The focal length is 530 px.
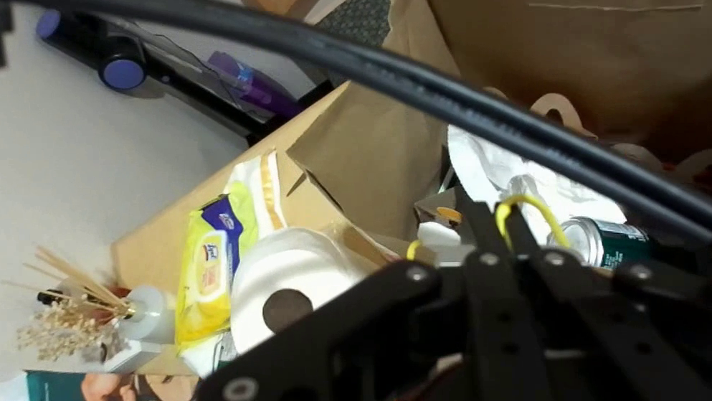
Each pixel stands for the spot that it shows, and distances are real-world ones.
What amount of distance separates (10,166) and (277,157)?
1.399ft

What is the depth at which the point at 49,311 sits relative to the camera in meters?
0.664

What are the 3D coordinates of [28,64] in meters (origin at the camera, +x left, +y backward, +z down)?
(0.628, -1.066, -0.263)

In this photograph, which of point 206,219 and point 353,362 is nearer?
point 353,362

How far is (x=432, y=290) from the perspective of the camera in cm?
11.9

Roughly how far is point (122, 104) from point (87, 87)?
0.087m

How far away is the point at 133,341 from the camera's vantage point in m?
0.771

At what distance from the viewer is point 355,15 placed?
1282mm

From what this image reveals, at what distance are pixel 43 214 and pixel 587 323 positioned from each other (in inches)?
37.59

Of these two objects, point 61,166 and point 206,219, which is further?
point 61,166

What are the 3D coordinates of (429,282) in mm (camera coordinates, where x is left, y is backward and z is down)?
(-17, -119, 19)

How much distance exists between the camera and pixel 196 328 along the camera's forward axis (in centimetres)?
74.4

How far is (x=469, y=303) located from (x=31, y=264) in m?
0.859

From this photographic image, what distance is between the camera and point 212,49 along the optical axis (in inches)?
58.56

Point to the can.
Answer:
(606, 242)

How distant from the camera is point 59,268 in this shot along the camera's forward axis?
66.5cm

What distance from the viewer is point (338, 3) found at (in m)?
1.329

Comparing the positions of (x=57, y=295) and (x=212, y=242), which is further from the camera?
(x=212, y=242)
